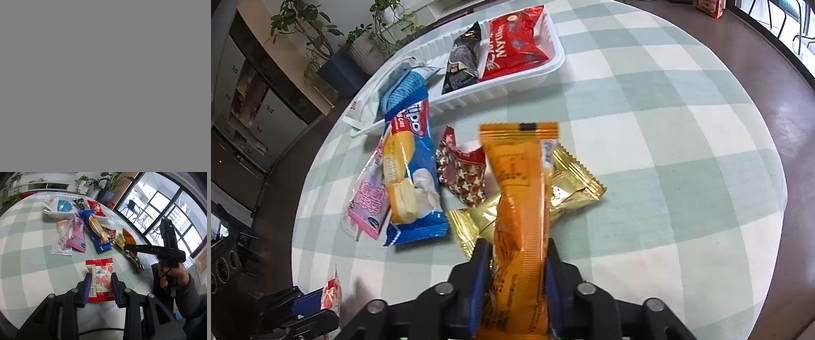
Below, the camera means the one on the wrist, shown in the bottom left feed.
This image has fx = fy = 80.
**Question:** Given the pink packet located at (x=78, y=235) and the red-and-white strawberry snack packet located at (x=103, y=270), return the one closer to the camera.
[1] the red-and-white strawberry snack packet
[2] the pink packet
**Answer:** 1

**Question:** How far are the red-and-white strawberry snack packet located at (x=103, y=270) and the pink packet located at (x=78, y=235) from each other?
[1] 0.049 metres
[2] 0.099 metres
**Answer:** 2

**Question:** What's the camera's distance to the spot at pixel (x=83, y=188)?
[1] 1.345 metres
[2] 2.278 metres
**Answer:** 1

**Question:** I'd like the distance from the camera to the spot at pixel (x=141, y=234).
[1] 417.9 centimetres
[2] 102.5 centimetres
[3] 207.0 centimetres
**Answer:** 3

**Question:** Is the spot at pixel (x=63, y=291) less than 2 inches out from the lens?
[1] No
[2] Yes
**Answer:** 1

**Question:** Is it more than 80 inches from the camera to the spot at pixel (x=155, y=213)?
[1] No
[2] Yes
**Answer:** 2

